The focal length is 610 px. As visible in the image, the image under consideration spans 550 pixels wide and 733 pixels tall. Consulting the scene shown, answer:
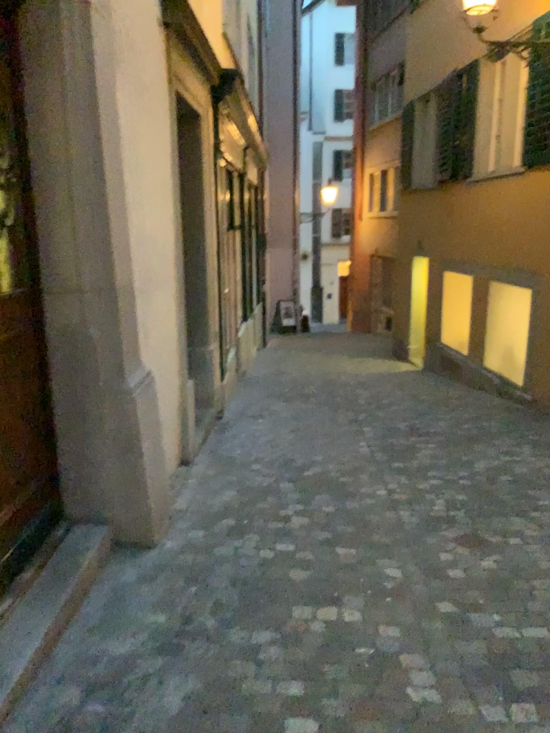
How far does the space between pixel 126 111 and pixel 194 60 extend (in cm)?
143

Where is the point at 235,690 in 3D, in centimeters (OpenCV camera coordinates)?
(-13, 108, 198)

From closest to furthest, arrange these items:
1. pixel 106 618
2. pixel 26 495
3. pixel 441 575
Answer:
pixel 106 618
pixel 26 495
pixel 441 575

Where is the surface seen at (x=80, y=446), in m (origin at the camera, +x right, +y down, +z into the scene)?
(-0.90, 0.41, 2.86)

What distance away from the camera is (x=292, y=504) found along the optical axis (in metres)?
3.69

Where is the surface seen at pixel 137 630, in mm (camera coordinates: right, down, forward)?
(-510, 1016, 2289)

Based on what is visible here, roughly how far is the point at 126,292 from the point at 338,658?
181 cm

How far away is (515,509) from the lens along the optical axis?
145 inches

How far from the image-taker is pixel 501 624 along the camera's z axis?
95.4 inches

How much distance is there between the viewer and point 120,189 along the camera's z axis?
2.80 m

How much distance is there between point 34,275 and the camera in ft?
8.38

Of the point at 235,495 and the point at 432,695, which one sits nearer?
the point at 432,695

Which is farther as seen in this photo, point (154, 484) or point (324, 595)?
point (154, 484)

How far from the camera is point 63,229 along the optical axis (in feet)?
8.66

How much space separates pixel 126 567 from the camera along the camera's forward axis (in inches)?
109

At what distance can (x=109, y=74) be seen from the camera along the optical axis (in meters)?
2.67

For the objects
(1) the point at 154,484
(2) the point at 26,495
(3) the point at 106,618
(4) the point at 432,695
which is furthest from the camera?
(1) the point at 154,484

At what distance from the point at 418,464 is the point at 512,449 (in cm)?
94

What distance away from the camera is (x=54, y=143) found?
8.38 ft

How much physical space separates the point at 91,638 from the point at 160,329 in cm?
190

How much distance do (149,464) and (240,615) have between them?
3.00 ft

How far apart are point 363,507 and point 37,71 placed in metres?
2.82
